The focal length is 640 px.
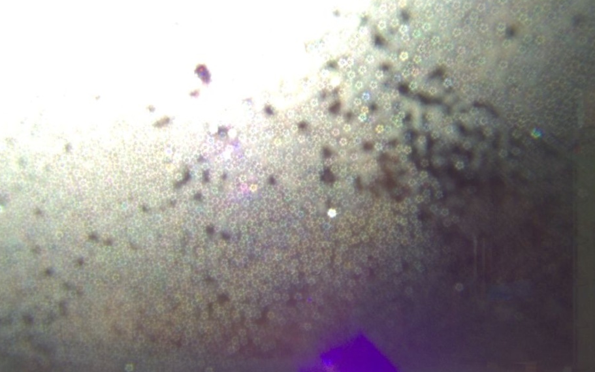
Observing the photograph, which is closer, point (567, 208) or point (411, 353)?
point (411, 353)

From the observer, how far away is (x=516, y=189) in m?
20.0

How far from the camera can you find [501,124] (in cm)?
1548

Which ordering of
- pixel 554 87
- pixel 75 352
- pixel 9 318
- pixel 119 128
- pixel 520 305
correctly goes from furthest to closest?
1. pixel 119 128
2. pixel 9 318
3. pixel 554 87
4. pixel 75 352
5. pixel 520 305

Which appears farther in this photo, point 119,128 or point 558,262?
point 558,262

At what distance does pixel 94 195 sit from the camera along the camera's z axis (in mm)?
28538

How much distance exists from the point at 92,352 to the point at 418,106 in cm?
873

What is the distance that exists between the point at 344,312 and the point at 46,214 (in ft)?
87.9

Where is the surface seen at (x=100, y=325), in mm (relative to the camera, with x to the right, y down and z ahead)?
(-3097, 2110, 9861)

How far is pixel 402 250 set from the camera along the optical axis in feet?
34.7

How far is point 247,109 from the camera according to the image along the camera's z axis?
15.1m

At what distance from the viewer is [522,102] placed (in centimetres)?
1386

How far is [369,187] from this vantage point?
10.6m

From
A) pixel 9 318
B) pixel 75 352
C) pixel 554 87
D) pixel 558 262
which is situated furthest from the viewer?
pixel 558 262

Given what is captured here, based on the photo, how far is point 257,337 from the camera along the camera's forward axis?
914 cm

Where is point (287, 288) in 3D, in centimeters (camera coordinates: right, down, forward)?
(-14, 140, 905)

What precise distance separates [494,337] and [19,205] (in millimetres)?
27925

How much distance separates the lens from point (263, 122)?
647 inches

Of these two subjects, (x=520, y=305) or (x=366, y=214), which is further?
(x=366, y=214)

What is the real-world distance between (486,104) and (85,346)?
9504mm

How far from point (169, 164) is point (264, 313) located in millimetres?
10284

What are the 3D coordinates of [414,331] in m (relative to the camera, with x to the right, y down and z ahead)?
(1.83, 2.20, 9.97)

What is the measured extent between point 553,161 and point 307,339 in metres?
9.89
